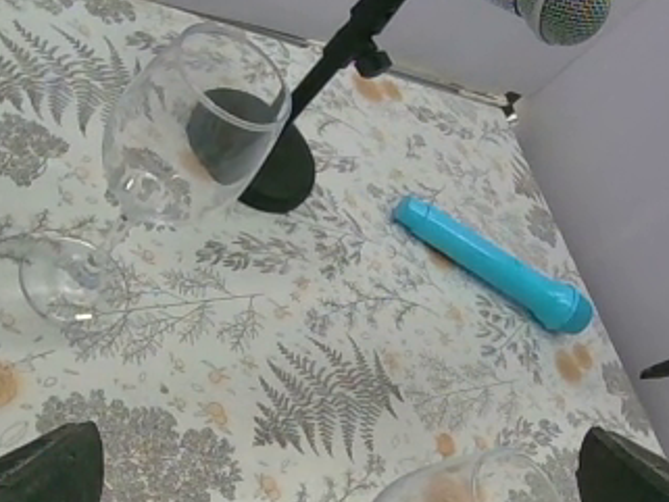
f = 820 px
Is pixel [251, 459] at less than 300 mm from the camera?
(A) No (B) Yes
A

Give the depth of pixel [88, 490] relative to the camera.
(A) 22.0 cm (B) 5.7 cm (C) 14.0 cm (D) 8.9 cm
C

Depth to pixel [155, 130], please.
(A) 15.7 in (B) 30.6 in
A

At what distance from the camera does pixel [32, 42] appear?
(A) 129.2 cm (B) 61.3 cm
B

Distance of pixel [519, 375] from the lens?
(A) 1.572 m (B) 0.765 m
B

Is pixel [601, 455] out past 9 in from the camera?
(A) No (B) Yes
A

